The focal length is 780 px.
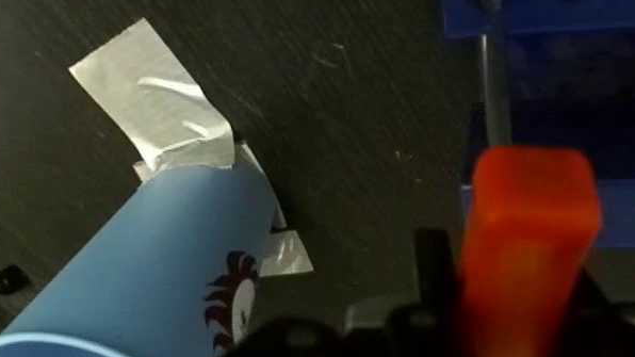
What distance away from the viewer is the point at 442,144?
0.36 m

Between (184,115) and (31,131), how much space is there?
8.7 centimetres

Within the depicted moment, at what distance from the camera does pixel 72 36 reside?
372 millimetres

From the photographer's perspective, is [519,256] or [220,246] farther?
[220,246]

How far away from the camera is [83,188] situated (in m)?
0.43

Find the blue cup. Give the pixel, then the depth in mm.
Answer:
(146,271), 292 mm

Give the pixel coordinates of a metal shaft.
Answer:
(497, 90)

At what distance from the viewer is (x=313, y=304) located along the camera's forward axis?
1.431 feet

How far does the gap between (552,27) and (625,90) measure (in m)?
0.11

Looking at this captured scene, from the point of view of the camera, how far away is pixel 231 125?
381 mm

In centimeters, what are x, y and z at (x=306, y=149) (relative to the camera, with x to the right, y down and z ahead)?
(-0.5, -1.3, 37.9)

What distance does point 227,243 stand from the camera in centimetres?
33.0

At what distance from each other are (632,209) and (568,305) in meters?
0.10

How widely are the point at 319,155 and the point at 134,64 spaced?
9.4 cm

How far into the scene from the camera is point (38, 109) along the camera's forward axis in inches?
15.77

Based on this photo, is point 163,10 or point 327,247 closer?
point 163,10

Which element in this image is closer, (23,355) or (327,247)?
(23,355)

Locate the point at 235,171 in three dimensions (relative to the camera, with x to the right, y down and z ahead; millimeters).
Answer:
(-38, -3, 373)

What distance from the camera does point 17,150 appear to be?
0.42 meters
